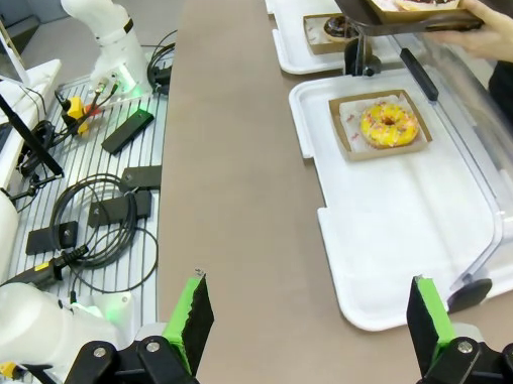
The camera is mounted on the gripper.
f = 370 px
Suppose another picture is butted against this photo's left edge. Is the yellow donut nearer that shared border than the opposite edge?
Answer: No
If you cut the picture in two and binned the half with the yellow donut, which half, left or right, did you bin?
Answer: Right
